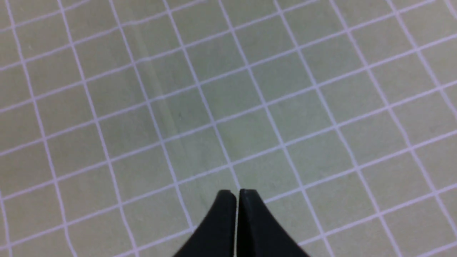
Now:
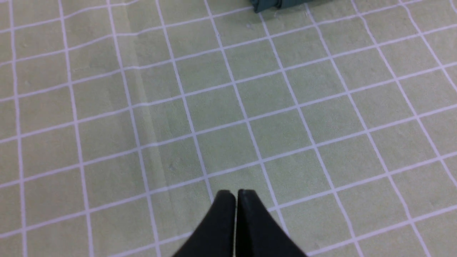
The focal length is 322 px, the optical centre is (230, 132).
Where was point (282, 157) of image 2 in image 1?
[285, 98]
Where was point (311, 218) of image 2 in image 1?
[315, 152]
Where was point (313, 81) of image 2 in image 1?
[312, 19]
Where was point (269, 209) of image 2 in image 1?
[275, 147]
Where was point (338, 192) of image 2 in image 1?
[340, 127]
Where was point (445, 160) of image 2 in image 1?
[444, 86]
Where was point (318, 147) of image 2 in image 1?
[319, 85]
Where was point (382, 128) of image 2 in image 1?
[382, 60]
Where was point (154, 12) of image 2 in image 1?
out of view
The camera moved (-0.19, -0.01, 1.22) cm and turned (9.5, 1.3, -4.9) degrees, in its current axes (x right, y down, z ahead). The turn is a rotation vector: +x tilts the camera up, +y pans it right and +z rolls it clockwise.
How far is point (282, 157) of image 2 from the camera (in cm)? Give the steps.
Same point in image 1: (285, 98)
Lens distortion: small
Corrected for the turn = (285, 98) rotated by (-9.5, -1.3, 4.9) degrees = (278, 156)
Disparity in x = 278 − 282 = -4 px, too small to triangulate
Estimated depth ≈ 26.7 cm
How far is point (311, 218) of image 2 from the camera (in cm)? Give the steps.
Same point in image 1: (315, 152)
Lens distortion: small
Corrected for the turn = (315, 152) rotated by (-9.5, -1.3, 4.9) degrees = (305, 213)
Disparity in x = 305 − 311 = -6 px, too small to triangulate
Estimated depth ≈ 24.9 cm
